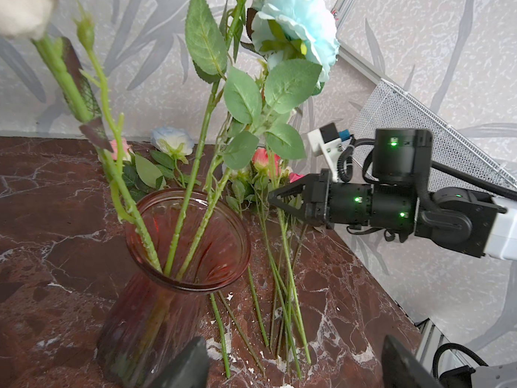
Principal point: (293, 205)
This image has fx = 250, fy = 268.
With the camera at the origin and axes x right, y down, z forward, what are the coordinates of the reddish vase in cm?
(-12.3, 9.0, 22.3)
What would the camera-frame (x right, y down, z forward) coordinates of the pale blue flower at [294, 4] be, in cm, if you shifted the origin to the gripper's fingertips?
(0.0, -19.3, 9.2)
